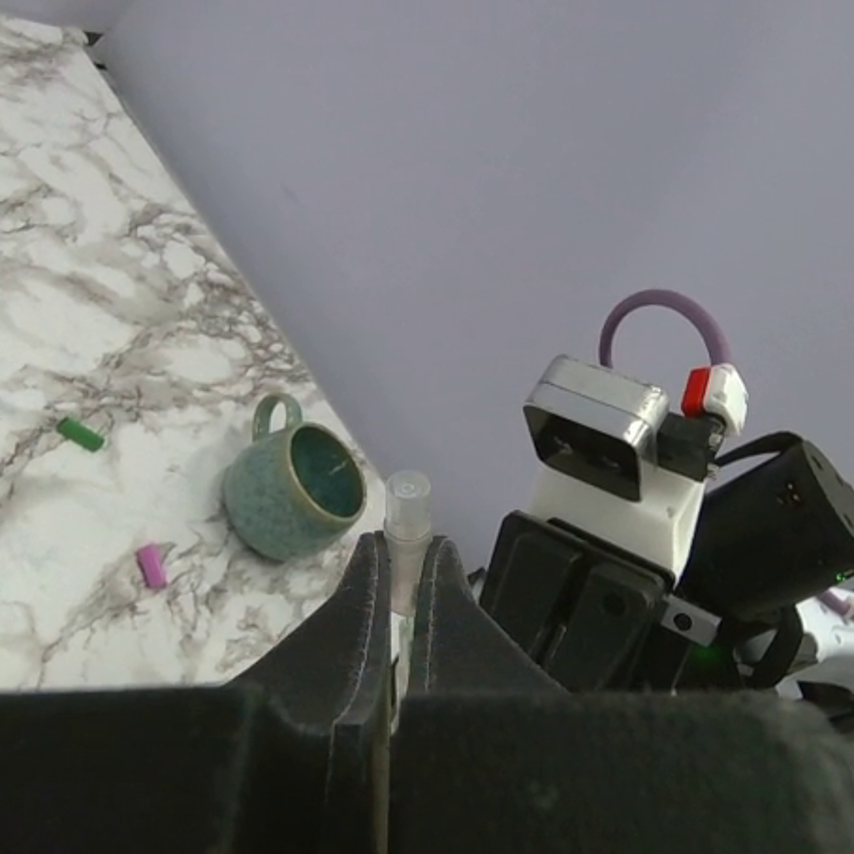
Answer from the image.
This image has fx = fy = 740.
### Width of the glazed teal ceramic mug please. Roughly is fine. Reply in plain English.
It's about 4 in across.

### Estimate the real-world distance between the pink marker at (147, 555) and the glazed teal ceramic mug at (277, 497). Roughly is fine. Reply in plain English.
Around 4 in, point to point.

